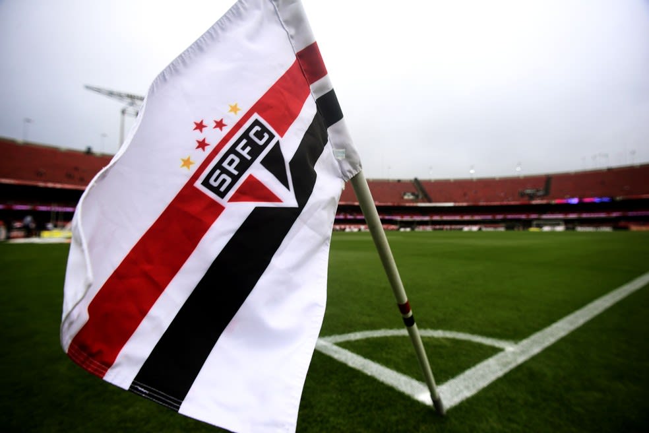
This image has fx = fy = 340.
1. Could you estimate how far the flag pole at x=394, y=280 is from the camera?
Somewhere near 1.45 m.
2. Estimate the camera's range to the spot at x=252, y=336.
Maybe 1.05 m.
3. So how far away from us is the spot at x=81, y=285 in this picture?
Its depth is about 1.05 m.
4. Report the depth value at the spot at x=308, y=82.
It's roughly 1.24 m from the lens.
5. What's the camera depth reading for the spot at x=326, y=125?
Roughly 1.27 m.
